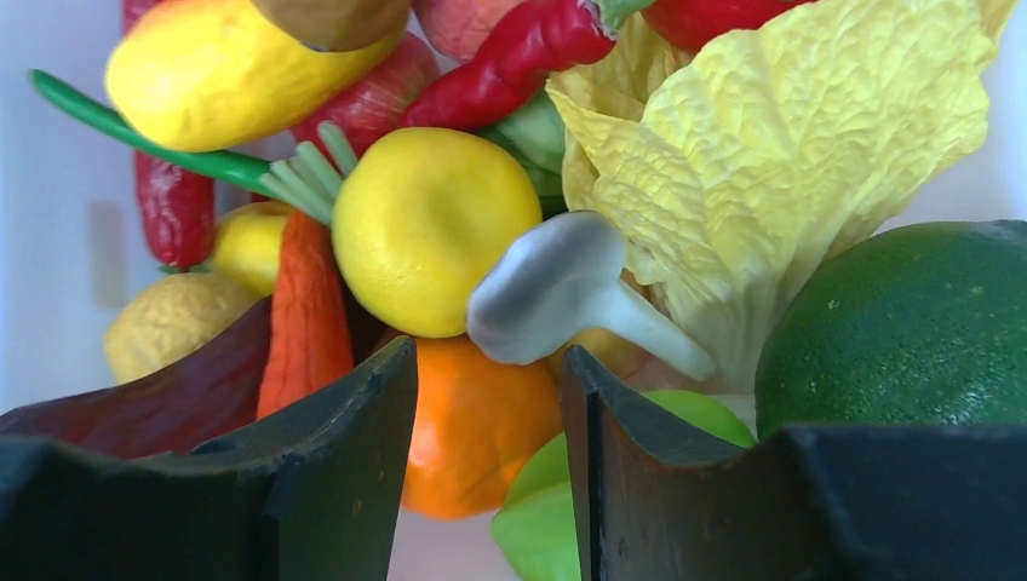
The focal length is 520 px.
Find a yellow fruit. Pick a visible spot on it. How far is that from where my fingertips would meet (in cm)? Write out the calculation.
Where the fingertips would meet: pixel (487, 350), depth: about 14.9 cm
Yellow fruit: pixel (418, 224), depth: about 16.0 cm
Forward = object depth - fingertip depth = 16.0 - 14.9 = 1.1 cm
Right of the fingertips: about -2.2 cm
Down from the fingertips: about -3.7 cm
Straight-line distance = sqrt(forward^2 + right^2 + down^2) = sqrt(1.1^2 + (-2.2)^2 + (-3.7)^2) = 4.4 cm
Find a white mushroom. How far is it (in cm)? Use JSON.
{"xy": [551, 291], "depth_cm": 15.0}
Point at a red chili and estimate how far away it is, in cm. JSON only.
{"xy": [515, 49], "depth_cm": 15.8}
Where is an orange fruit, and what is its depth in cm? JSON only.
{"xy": [478, 423], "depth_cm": 17.9}
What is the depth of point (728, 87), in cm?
11.4
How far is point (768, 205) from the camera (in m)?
0.133
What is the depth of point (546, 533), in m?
0.157
